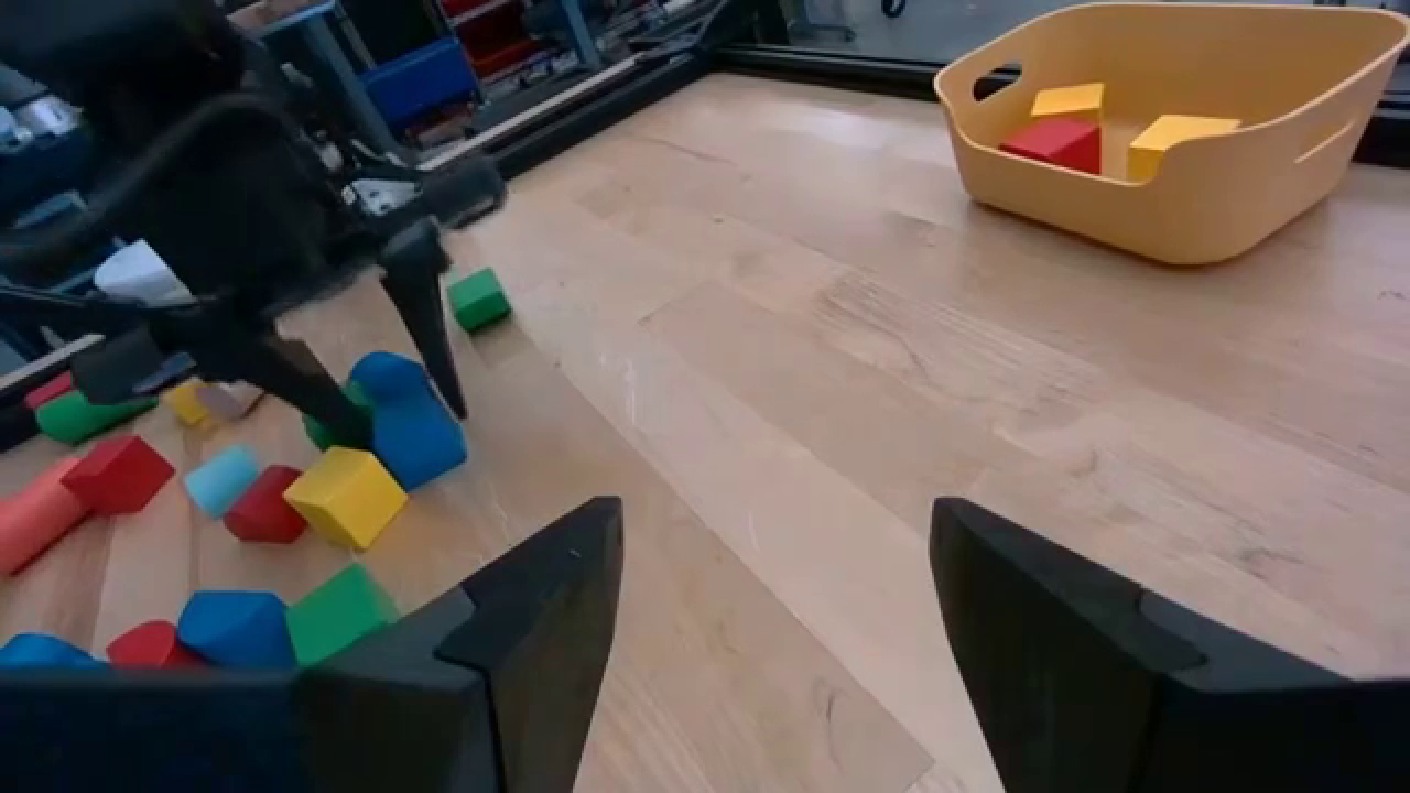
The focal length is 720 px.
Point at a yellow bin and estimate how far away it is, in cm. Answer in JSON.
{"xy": [1281, 67], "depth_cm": 28.7}
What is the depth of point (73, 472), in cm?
37.7
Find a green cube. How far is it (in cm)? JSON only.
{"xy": [344, 609], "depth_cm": 24.7}
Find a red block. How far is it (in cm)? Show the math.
Position in the image: (124, 472)
Edge pixels: (90, 450), (148, 501)
Apparent size = √((148 - 90)² + (501 - 450)²) = 77 px
Physical size ≈ 4.0 cm
Distance from the camera = focal length · physical size / apparent size = 720 · 4.0 / 77 = 37.4 cm
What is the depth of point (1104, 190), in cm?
27.7
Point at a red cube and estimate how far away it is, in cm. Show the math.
Position in the image: (261, 518)
Edge pixels: (265, 470), (265, 540)
Apparent size = 540 - 470 = 70 px
Physical size ≈ 3.3 cm
Distance from the camera = focal length · physical size / apparent size = 720 · 3.3 / 70 = 33.9 cm
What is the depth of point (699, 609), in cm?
22.9
